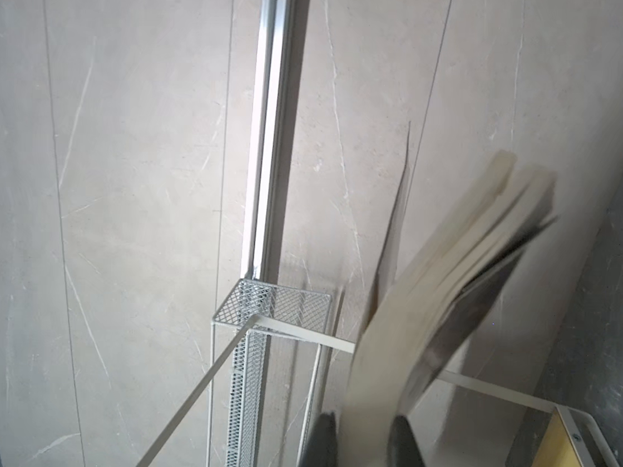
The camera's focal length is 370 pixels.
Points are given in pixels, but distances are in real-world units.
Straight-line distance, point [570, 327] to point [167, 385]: 63.0 centimeters.
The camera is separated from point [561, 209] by 41.7 centimeters.
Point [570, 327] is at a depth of 41.3 centimeters.
